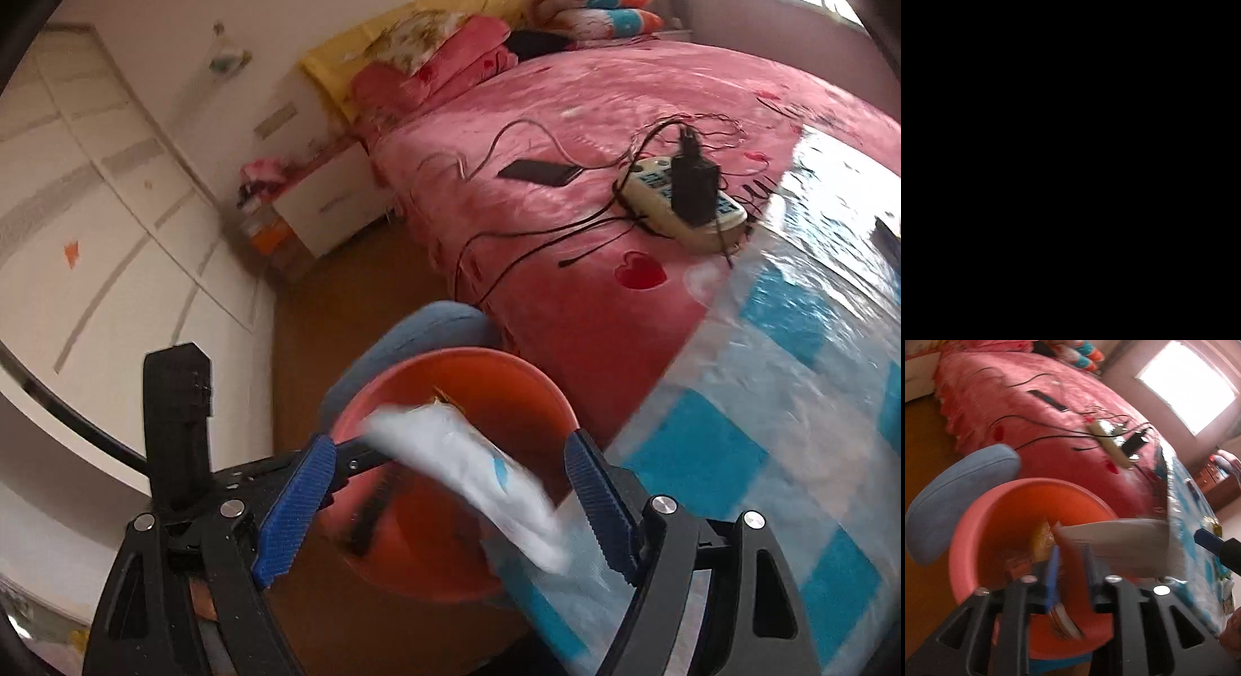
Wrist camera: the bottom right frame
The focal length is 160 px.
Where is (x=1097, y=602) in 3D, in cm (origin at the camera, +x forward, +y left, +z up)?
(6.3, -1.1, -4.4)

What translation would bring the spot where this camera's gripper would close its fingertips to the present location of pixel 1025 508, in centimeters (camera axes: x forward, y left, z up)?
(7.0, 6.0, 3.5)

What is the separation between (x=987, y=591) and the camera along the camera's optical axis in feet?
0.21

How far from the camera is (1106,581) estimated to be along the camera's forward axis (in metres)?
0.07

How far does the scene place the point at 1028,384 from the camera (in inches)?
16.72

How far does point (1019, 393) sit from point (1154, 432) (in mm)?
1212

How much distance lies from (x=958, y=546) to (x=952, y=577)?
27 mm

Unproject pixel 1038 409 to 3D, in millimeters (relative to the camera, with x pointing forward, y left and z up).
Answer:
(344, 88, 255)

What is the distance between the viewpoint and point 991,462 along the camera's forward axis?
211 mm

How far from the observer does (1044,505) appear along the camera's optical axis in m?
0.21

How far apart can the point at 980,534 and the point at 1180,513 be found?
28.2 centimetres

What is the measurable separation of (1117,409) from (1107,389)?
0.84m

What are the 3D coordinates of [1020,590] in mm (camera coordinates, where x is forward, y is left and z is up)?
(66, 25, -40)

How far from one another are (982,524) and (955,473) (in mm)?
98

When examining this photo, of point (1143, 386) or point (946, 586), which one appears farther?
point (1143, 386)

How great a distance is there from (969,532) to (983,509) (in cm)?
2.7

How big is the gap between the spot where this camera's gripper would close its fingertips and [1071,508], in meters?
0.10

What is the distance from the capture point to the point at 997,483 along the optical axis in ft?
0.77

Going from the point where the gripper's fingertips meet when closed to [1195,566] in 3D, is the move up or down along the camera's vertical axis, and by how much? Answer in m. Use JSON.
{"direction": "down", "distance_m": 0.049}

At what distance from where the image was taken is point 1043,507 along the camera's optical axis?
8.50 inches

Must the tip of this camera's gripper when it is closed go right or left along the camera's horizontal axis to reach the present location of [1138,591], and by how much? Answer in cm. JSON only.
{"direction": "right", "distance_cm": 3.7}

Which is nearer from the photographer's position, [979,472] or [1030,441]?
[979,472]

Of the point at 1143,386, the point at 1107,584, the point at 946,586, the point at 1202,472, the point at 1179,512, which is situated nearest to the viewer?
the point at 1107,584

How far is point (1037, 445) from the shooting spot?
31.8 cm

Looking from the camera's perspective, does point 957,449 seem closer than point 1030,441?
No

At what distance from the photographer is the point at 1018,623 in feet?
0.15

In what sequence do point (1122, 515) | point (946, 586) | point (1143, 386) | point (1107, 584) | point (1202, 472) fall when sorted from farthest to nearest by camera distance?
point (1143, 386)
point (1202, 472)
point (946, 586)
point (1122, 515)
point (1107, 584)
